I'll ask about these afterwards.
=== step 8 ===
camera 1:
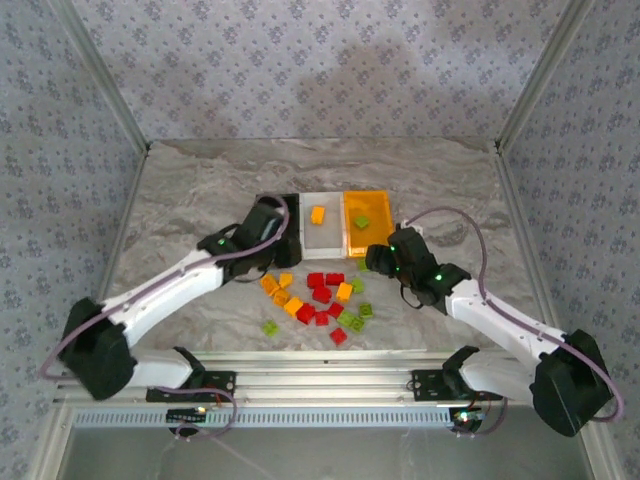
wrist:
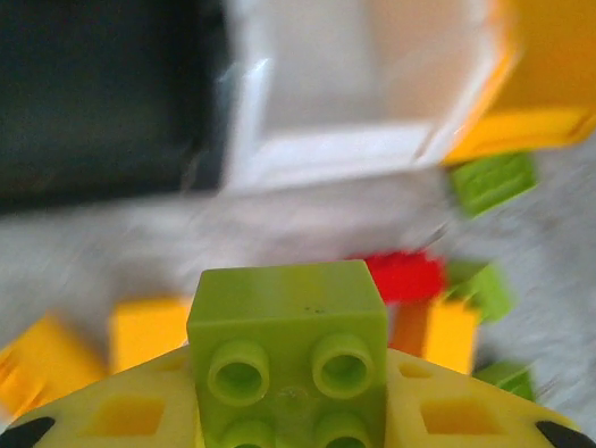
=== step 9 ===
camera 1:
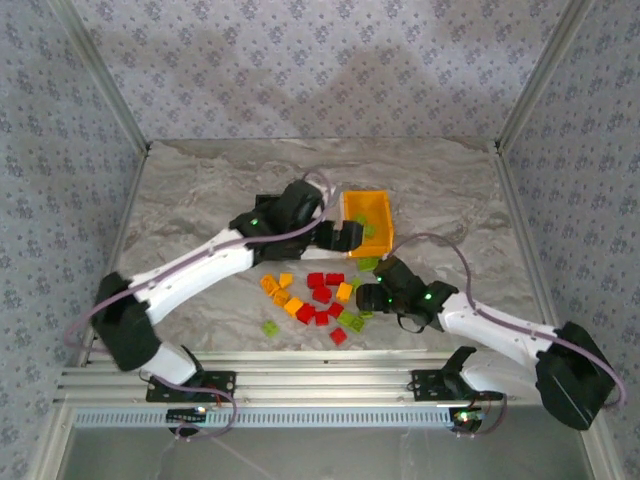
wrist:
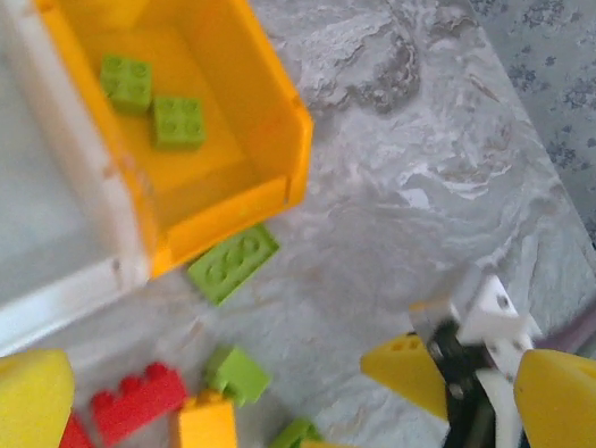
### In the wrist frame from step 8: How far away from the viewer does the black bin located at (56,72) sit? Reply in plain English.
It's 19.4 centimetres away.

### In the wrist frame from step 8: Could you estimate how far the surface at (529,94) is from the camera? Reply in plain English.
About 30.7 centimetres from the camera.

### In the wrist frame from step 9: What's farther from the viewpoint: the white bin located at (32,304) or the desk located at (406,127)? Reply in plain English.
The farther one is the desk.

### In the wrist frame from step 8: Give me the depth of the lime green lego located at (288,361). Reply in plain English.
Looks like 7.1 centimetres.

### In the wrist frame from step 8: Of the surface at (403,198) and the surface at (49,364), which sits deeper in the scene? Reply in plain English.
That's the surface at (403,198).

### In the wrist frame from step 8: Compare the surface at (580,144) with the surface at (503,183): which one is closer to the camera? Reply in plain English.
Going with the surface at (503,183).

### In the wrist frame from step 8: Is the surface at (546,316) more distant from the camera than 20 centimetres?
yes

